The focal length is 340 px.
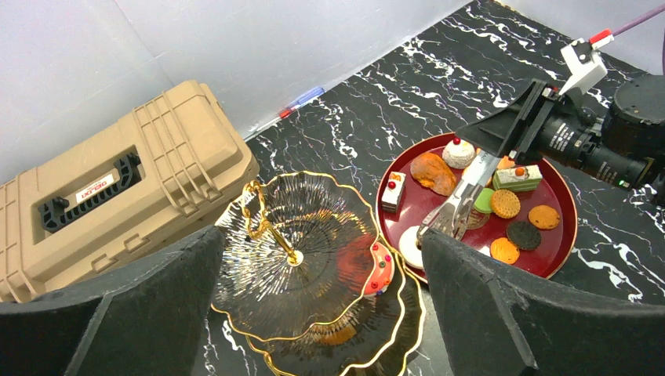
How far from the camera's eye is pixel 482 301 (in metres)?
0.093

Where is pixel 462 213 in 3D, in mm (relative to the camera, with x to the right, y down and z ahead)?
(188, 31, 468)

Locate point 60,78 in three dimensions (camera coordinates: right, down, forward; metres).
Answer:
(-0.422, -0.179, 0.531)

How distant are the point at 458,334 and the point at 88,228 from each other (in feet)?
1.585

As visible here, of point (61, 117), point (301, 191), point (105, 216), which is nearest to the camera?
point (301, 191)

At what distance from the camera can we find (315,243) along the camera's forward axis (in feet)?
1.080

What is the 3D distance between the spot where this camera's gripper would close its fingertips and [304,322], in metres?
0.156

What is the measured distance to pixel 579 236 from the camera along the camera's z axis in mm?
511

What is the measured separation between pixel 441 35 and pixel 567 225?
1.736 ft

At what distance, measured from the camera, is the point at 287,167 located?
0.701 meters

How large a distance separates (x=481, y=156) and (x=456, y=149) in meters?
0.146

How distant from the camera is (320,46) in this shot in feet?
2.423

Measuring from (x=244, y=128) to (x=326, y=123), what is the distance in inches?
7.51

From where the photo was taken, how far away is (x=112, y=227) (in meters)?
0.443

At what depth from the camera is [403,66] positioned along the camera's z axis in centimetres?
78.1

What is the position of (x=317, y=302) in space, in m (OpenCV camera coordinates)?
(-0.007, 0.094, 0.286)

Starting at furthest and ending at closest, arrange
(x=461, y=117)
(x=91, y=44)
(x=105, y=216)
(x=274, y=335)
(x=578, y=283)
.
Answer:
(x=461, y=117), (x=91, y=44), (x=578, y=283), (x=105, y=216), (x=274, y=335)

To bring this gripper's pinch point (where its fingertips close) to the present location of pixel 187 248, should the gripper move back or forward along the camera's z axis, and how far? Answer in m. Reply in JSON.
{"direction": "back", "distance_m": 0.036}

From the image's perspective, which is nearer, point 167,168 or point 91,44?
point 167,168

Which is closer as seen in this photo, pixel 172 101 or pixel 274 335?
pixel 274 335

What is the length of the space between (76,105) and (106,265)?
29.8 centimetres

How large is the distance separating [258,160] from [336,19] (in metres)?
0.341

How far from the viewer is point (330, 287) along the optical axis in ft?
0.963

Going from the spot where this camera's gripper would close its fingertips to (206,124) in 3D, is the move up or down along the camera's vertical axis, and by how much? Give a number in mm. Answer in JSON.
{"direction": "up", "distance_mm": 115}

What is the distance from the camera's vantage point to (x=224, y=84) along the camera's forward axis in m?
0.685

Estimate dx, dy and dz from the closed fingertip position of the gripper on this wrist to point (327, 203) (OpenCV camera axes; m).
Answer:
(0.003, -0.006, 0.190)

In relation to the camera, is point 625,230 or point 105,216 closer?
point 105,216
